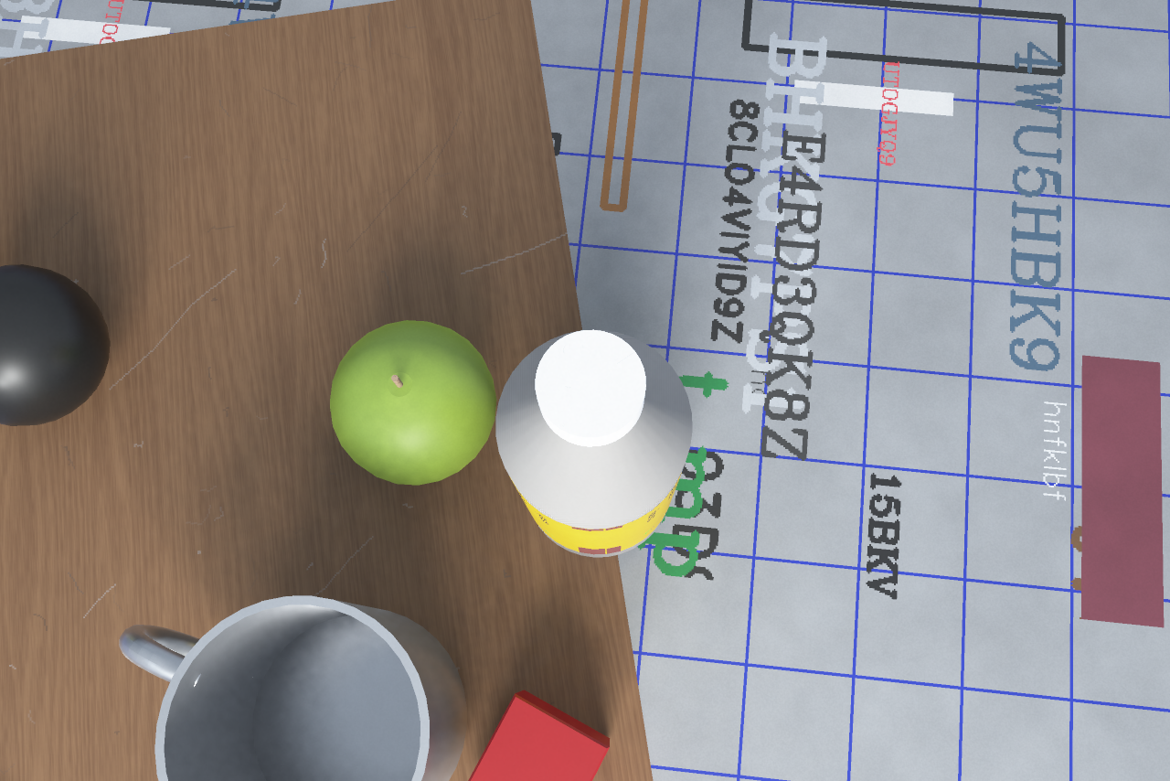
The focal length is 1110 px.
The range from the camera to the mug at 303,696 is 45.1 cm.
Between the spot at 30,405 and the bottle at 595,439, the distance is 26.4 cm.
distance from the mug at 303,696 to the spot at 198,756 is roughly 6.7 cm
